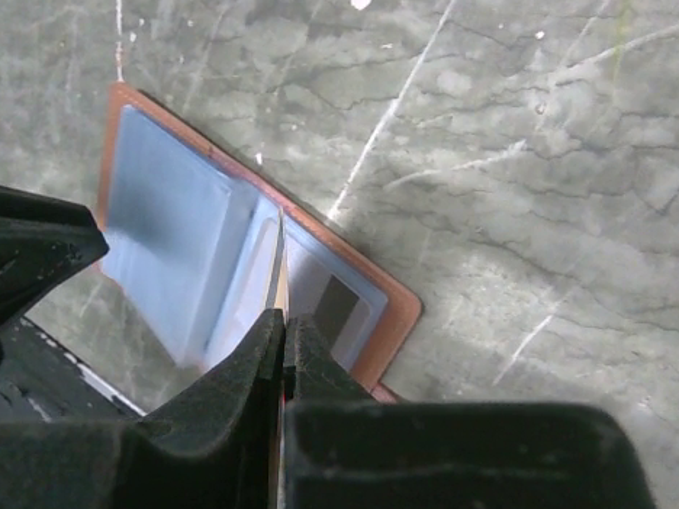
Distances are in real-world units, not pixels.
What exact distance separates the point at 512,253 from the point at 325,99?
0.08 m

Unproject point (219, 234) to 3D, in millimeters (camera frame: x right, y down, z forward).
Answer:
(-47, -8, 221)

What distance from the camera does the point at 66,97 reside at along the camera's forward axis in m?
0.27

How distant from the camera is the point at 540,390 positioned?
175 mm

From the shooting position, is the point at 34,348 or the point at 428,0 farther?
the point at 34,348

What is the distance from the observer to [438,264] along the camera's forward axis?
7.19 inches

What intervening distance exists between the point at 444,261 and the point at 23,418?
0.36m

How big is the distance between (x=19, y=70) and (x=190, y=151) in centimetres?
14.3

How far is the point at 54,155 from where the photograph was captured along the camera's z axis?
0.29m

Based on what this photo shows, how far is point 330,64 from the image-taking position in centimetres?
18.5

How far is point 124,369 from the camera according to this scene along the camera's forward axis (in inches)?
12.31

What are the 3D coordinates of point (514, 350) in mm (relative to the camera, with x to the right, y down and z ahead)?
(53, 29, 176)

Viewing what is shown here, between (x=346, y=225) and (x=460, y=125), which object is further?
(x=346, y=225)

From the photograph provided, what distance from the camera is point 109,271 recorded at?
0.28 metres

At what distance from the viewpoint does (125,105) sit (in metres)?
0.24

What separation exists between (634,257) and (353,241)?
8.7cm

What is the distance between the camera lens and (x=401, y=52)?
0.17m

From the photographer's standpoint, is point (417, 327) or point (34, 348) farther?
point (34, 348)

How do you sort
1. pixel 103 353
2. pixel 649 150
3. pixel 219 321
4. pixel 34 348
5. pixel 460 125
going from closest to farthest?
pixel 649 150 → pixel 460 125 → pixel 219 321 → pixel 103 353 → pixel 34 348

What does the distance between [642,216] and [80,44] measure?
0.24 metres

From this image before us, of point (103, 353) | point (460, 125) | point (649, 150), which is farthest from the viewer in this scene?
point (103, 353)

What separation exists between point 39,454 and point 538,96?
0.489ft

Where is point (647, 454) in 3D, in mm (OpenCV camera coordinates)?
(86, 56, 162)
